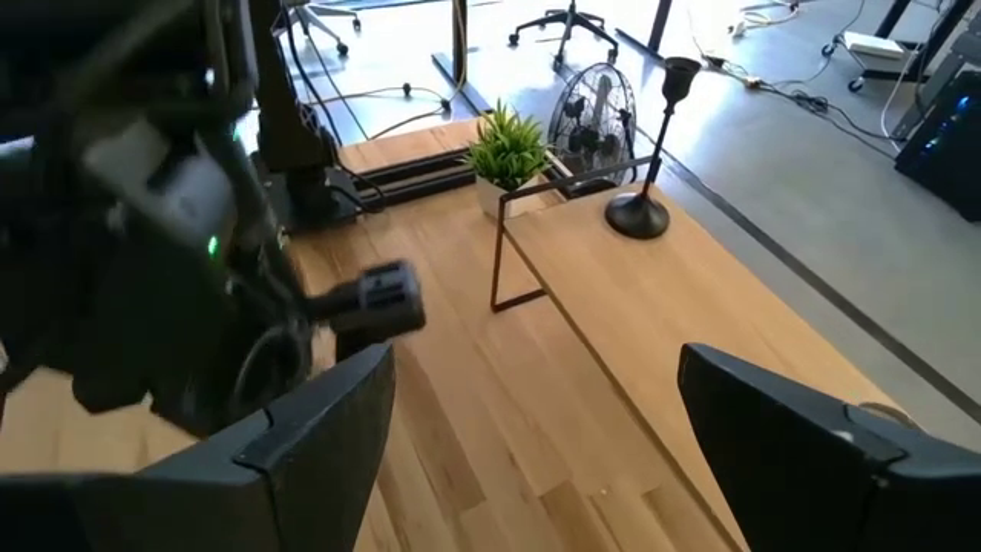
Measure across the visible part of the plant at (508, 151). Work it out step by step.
True size ≈ 10.2 cm
Opposite edges: (492, 181), (527, 118)
Size in the image = sqrt((527 - 492)^2 + (181 - 118)^2) = 72 px
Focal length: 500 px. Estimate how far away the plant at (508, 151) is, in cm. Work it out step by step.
Distance = focal length * true size / size in the image = 500 * 10.2 / 72 = 70.8 cm
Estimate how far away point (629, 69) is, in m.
3.139
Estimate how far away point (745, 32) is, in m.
3.576
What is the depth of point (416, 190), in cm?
77.0
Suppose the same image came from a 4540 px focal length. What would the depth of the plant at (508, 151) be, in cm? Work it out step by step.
Distance = focal length * true size / size in the image = 4540 * 10.2 / 72 = 643.2 cm
